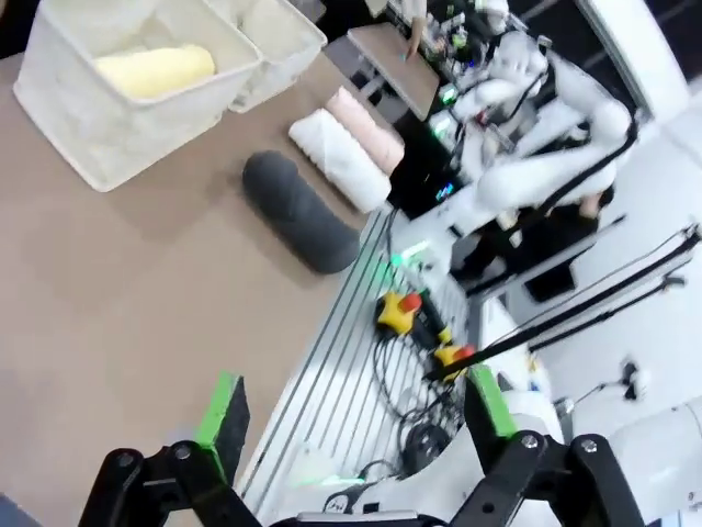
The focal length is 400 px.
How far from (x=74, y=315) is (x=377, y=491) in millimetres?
392

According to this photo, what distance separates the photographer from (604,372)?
217.5cm

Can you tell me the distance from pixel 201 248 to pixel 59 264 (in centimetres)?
17.9

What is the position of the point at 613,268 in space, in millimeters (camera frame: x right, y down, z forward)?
(2044, -11, 2622)

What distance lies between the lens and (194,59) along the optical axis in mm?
494

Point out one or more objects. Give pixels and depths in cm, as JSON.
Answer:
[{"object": "grey towel", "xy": [296, 214], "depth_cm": 54.6}, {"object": "yellow towel", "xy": [154, 71], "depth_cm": 42.6}, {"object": "brown table", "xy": [99, 296], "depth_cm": 34.1}]

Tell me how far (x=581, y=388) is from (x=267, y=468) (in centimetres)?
239.7

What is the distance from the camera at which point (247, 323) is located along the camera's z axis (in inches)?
18.30

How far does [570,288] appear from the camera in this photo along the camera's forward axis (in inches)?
100.01

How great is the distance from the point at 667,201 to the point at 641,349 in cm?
141.5

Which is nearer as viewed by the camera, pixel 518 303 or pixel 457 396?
pixel 457 396

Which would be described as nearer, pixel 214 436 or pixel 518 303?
pixel 214 436

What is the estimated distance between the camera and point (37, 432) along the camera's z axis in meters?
0.24

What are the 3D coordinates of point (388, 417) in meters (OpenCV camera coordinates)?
(0.080, 0.306, 0.783)

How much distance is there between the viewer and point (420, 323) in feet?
3.24

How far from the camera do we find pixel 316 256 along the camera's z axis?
22.51 inches

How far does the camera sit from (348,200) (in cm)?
75.9

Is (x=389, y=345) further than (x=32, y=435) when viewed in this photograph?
Yes
